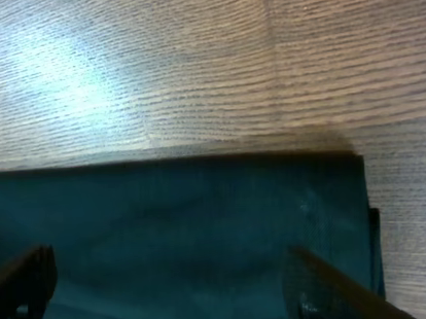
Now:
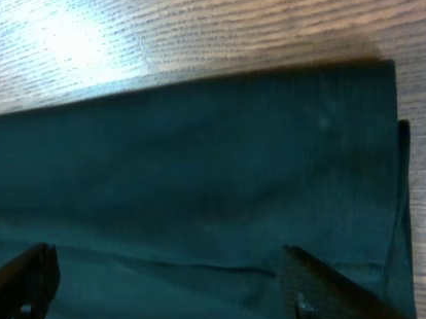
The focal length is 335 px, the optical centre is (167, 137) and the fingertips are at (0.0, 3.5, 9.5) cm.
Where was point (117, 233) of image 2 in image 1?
[112, 295]
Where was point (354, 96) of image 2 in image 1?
[331, 183]
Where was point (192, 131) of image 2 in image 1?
[188, 203]
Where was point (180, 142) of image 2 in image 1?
[176, 213]
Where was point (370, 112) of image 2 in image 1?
[345, 199]
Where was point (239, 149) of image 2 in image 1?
[230, 224]
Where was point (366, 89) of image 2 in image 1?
[341, 178]
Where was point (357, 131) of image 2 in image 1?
[334, 214]
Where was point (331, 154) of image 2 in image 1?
[312, 234]
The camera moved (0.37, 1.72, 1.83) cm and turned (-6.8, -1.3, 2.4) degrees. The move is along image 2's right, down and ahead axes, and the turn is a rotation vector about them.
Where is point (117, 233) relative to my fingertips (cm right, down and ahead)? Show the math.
Same point in image 1: (112, 295)
Lens distortion: small
With the camera's turn undone = (112, 295) rotated by (6.8, 1.3, -2.4) degrees = (128, 250)
Parallax in y = 250 − 233 = 17 px
Pixels from centre = 250 − 137 = 113 px
Depth = (focal length × move down − pixels from centre × move ahead) ÷ parallax = (335 × 1.72 − 113 × 1.83) ÷ 17 = (576.2 − 206.79) ÷ 17 = 369.41 ÷ 17 = 21.7 cm
Right of the camera = (x − centre x) × depth ÷ focal length = (117 − 167) × 21.7 ÷ 335 = -3.2 cm
Down from the camera = (y − centre y) × depth ÷ focal length = (233 − 137) × 21.7 ÷ 335 = 6.2 cm
From the fingertips = (right, down, depth) − fingertips = (-3.2, 6.2, 21.7) − (0.0, 3.5, 9.5) = (-3.2, 2.7, 12.2) cm
If I closed now, would that point be between the fingertips? no
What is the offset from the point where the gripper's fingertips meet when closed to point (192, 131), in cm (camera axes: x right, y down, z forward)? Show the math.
Same point in image 1: (188, 203)
Lens distortion: small
With the camera's turn undone = (188, 203) rotated by (6.8, 1.3, -2.4) degrees = (197, 161)
Parallax in y = 161 − 131 = 30 px
Pixels from centre = 161 − 137 = 24 px
Depth = (focal length × move down − pixels from centre × move ahead) ÷ parallax = (335 × 1.72 − 24 × 1.83) ÷ 30 = (576.2 − 43.92) ÷ 30 = 532.28 ÷ 30 = 17.7 cm
Right of the camera = (x − centre x) × depth ÷ focal length = (192 − 167) × 17.7 ÷ 335 = 1.3 cm
Down from the camera = (y − centre y) × depth ÷ focal length = (131 − 137) × 17.7 ÷ 335 = -0.3 cm
From the fingertips = (right, down, depth) − fingertips = (1.3, -0.3, 17.7) − (0.0, 3.5, 9.5) = (1.3, -3.8, 8.2) cm
If I closed now, would that point be between the fingertips? no
